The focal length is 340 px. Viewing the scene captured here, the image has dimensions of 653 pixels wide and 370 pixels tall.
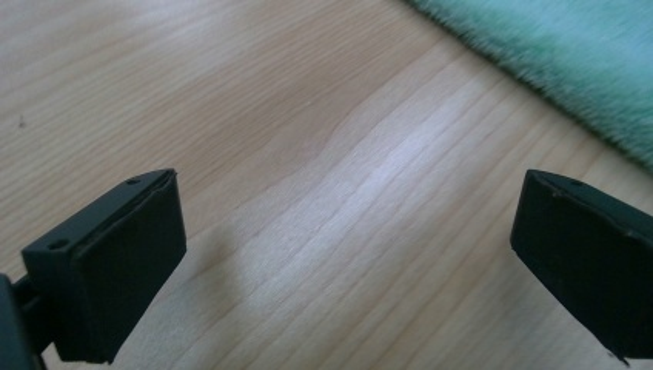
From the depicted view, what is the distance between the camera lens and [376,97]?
0.432 feet

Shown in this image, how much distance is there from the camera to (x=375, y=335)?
98mm

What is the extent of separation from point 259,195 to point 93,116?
0.251 feet

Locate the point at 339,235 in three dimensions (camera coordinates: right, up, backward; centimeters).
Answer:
(0.4, -1.6, -11.0)

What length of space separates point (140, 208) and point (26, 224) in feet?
0.26

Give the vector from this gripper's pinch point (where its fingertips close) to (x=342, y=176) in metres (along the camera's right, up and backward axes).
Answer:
(0.001, -0.002, -0.010)

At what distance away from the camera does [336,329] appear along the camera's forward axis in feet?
0.32

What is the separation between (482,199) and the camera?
0.11 meters

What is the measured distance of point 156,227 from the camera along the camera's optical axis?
73mm

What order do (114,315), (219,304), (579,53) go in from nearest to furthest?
(114,315), (219,304), (579,53)

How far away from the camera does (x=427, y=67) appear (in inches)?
5.42

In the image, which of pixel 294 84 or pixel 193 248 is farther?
pixel 294 84

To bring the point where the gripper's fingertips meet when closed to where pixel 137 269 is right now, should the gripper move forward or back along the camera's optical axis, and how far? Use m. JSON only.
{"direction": "back", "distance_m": 0.040}

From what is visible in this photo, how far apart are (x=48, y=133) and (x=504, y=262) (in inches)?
6.72

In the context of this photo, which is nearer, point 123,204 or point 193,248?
point 123,204

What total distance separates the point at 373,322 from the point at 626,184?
0.330 ft

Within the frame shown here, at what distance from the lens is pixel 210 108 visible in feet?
0.43

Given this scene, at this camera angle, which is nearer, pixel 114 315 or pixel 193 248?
pixel 114 315

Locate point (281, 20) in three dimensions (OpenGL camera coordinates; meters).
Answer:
(-0.021, 0.074, -0.150)

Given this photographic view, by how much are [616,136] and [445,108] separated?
5.9 centimetres

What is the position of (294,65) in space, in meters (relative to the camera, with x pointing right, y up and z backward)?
(-0.013, 0.050, -0.139)

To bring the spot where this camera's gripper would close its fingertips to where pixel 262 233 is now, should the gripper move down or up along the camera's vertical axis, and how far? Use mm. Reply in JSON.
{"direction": "down", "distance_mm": 21}

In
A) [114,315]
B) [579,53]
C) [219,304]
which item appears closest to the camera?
[114,315]

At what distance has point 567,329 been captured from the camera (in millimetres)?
97

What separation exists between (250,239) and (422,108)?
3.17 inches

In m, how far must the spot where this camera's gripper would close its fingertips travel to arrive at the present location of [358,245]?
0.03

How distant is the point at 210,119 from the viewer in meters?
0.13
